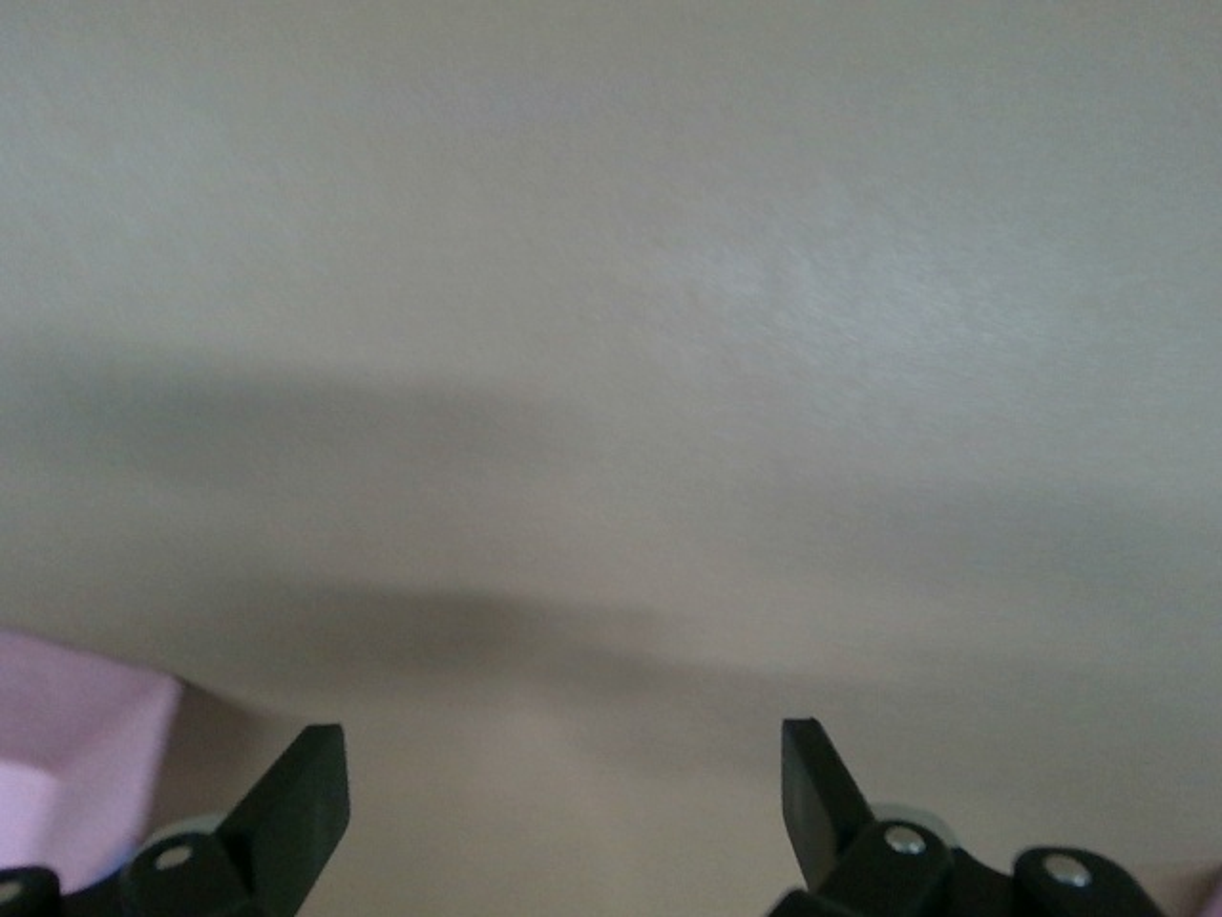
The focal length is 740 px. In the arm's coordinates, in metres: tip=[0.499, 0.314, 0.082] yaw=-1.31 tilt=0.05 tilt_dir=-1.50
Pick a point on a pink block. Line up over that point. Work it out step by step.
Pink block: at (86, 717)
Where the gripper would land: (569, 607)
Offset right in the image ≈ -0.139 m
Offset up in the image ≈ -0.018 m
Image right, in the arm's axes = (cos(yaw), sin(yaw)) = (cos(-1.31), sin(-1.31)) = (0.258, -0.966)
Image up, in the arm's axes = (-sin(yaw), cos(yaw)) = (0.966, 0.258)
Move = offset right × image right + offset up × image up = -0.139 × (0.258, -0.966) + (-0.018) × (0.966, 0.258) = (-0.053, 0.130) m
New position = tip + move = (0.499, 0.314) + (-0.053, 0.130) = (0.446, 0.444) m
Length of the move = √((-0.053)² + 0.130²) = 0.140 m
Already lined up (within 0.02 m)? 0.140 ≥ 0.02, so no
